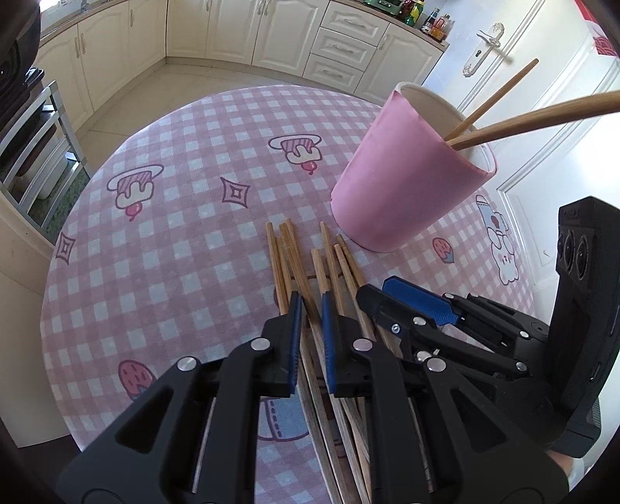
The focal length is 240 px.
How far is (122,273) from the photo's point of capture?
121 millimetres

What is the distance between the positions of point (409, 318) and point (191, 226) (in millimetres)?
150

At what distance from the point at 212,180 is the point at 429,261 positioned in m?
0.20

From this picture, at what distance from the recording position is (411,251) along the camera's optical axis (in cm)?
19.9

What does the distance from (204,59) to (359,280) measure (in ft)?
6.71

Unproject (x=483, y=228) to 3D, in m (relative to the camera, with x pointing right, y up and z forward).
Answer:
(0.224, 0.014, 0.255)

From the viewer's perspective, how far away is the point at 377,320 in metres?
0.13

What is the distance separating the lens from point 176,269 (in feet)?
0.45

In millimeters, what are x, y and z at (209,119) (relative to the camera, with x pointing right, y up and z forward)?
(-102, 118, 201)

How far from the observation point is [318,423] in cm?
11.4

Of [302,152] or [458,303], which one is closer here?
[458,303]

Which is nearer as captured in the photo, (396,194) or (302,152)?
(396,194)

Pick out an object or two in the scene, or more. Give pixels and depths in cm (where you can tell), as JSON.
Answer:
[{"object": "pink checked tablecloth", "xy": [174, 240], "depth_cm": 14.3}, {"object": "white door", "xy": [543, 58]}, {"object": "pink cup", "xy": [403, 174], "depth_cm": 12.0}, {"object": "metal rack", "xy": [35, 147]}]

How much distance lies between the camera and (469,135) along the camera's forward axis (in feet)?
0.26

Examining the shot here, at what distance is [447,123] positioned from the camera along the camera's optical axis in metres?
0.14

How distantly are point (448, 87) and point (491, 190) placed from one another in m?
0.41

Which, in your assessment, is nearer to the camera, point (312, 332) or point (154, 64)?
point (312, 332)

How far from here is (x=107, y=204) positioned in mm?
135
